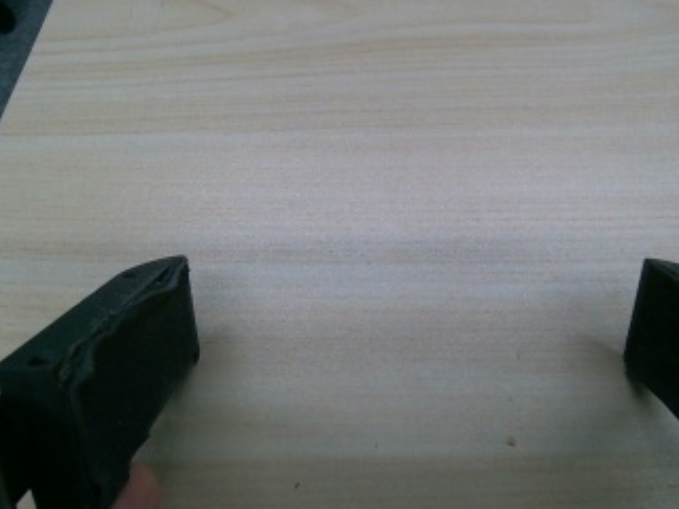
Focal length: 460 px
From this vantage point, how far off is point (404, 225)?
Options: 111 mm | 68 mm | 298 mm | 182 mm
111 mm
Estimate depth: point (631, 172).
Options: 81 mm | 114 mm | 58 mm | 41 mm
114 mm
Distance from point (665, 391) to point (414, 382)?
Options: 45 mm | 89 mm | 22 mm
45 mm
